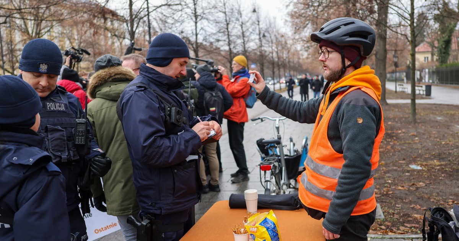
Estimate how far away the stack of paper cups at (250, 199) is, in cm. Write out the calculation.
Edges: (251, 189), (251, 213)
Real size ≈ 17.4 cm
Size in the image = 213 - 189 = 24 px
Focal length ≈ 360 px
Distance from the camera = focal length · real size / size in the image = 360 · 17.4 / 24 = 261.0 cm
